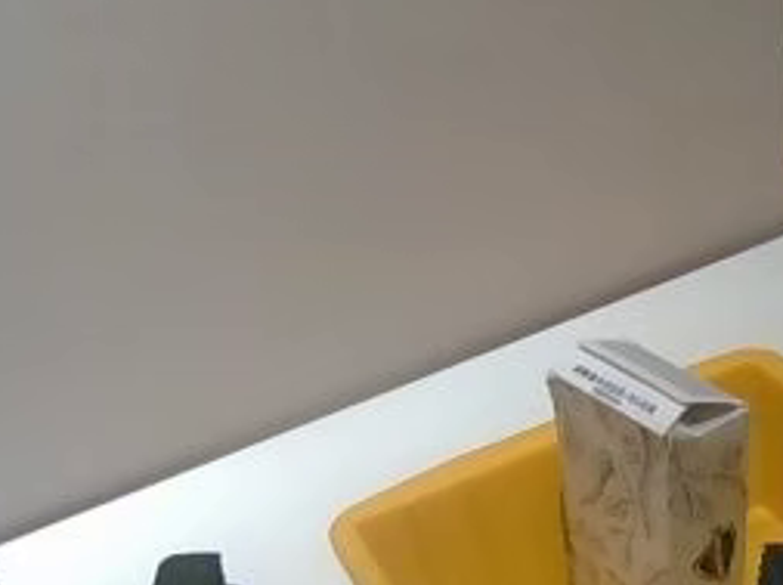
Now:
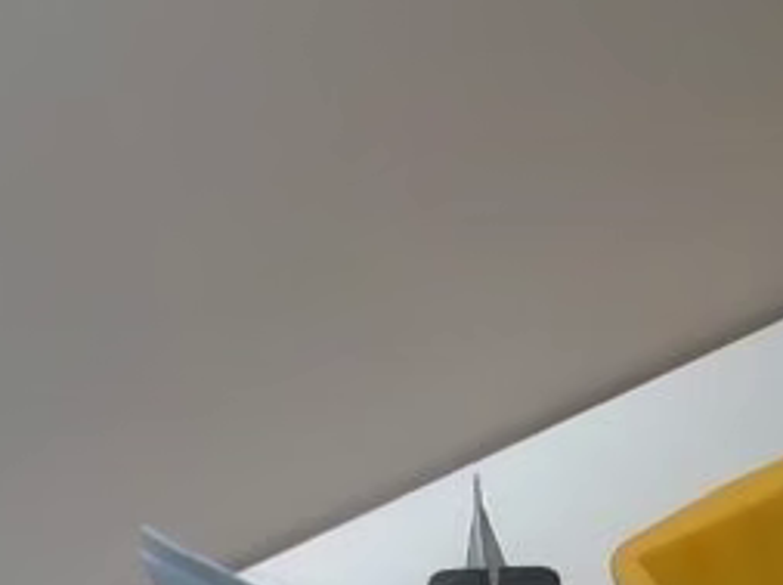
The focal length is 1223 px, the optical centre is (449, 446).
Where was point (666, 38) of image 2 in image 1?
[450, 38]
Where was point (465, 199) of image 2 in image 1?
[246, 179]
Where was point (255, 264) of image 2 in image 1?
[26, 228]
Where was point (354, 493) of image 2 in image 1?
[129, 464]
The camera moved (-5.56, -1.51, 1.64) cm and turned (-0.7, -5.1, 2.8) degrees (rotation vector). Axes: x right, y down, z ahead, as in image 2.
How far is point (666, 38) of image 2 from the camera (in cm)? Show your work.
Same point in image 1: (450, 38)
Lens distortion: small
Without the rotation = (450, 38) rotated by (0.7, 5.1, -2.8) degrees = (539, 18)
Shift in x = 539 - 666 = -127 px
Pixels from centre = 539 - 449 = 90 px
Depth = (focal length * move right - pixels from centre * move ahead) / shift = (1223 * (-5.56) - 90 * 1.64) / (-127) = (-6799.88 - 147.6) / (-127) = -6947.48 / (-127) = 54.7 cm
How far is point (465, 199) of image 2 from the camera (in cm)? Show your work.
Same point in image 1: (246, 179)
Lens distortion: small
Without the rotation = (246, 179) rotated by (0.7, 5.1, -2.8) degrees = (343, 174)
Shift in x = 343 - 465 = -122 px
Pixels from centre = 343 - 449 = -106 px
Depth = (focal length * move right - pixels from centre * move ahead) / shift = (1223 * (-5.56) - (-106) * 1.64) / (-122) = (-6799.88 - (-173.84)) / (-122) = -6626.04 / (-122) = 54.3 cm
